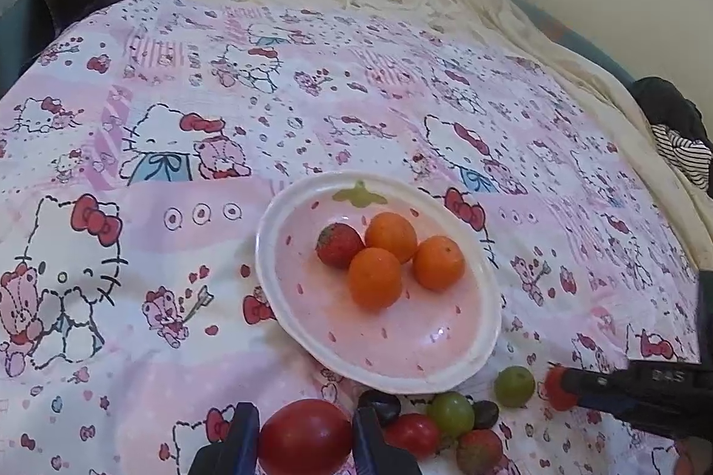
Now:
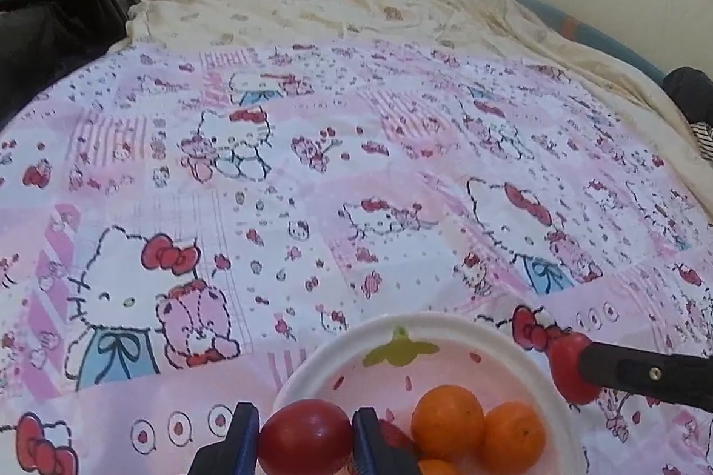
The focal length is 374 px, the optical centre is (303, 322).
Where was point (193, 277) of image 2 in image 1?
[220, 134]
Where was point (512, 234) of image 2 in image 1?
[454, 153]
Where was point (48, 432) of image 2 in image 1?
[101, 206]
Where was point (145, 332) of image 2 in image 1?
[186, 155]
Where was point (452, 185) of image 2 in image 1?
[412, 118]
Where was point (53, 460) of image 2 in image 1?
[103, 222]
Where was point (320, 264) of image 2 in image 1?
[308, 141]
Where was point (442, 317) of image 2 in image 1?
[391, 180]
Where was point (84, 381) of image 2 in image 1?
[136, 179]
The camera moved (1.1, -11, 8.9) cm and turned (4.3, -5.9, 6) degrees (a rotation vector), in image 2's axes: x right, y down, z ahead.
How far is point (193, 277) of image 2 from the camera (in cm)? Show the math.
Match in image 1: (220, 134)
Lens distortion: too large to triangulate
Depth ≈ 23.2 cm
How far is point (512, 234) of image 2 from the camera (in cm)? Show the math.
Match in image 1: (454, 153)
Lens distortion: too large to triangulate
Depth ≈ 28.2 cm
